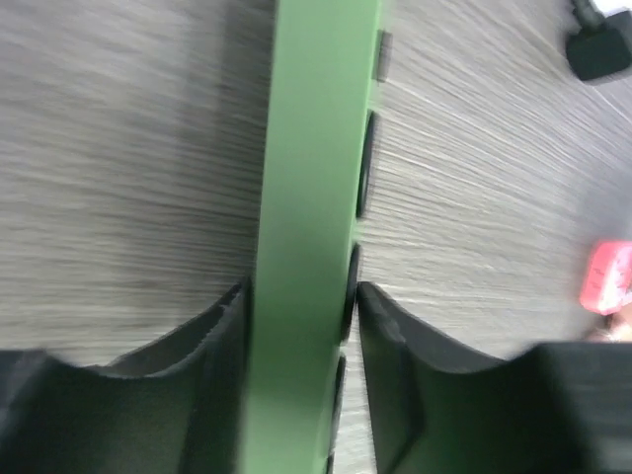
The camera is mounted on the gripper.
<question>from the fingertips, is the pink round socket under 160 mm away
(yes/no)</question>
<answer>No</answer>
